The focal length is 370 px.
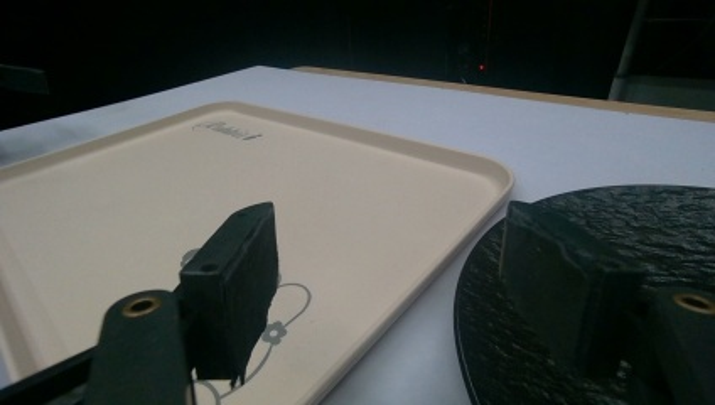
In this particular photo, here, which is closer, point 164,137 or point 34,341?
point 34,341

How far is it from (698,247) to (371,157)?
20.7 centimetres

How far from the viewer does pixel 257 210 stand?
9.2cm

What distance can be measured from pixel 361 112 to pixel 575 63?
4.898ft

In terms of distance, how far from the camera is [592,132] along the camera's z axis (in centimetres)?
31.7

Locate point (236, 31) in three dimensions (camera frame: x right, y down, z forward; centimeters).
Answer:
(-35.2, -50.2, 107.1)

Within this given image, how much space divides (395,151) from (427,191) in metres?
0.067

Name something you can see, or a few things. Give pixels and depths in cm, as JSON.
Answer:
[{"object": "plate", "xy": [641, 220], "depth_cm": 18.4}, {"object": "tray", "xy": [253, 194], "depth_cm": 26.9}]

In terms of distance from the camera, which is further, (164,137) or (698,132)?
(164,137)

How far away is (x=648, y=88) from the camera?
4.422 ft

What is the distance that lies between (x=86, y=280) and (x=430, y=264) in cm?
19.0

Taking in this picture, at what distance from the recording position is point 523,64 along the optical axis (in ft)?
5.485

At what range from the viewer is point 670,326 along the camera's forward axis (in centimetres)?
5.7

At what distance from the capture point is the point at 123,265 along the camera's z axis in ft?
0.698

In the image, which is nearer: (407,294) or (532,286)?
(532,286)

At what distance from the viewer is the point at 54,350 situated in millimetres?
164

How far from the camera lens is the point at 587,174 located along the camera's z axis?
25.8 centimetres

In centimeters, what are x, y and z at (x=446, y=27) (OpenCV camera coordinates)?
(37.8, -73.9, 154.8)
